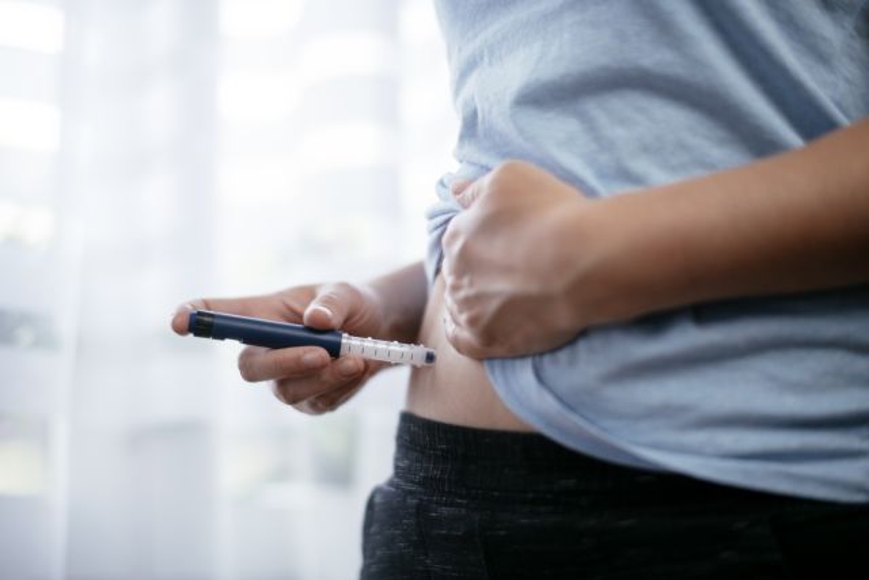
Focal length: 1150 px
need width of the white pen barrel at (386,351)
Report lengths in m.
0.012
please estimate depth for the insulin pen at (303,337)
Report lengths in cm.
65.6
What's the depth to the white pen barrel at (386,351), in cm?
65.5
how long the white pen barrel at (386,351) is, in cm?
5.4
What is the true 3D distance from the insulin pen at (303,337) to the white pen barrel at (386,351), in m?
0.048
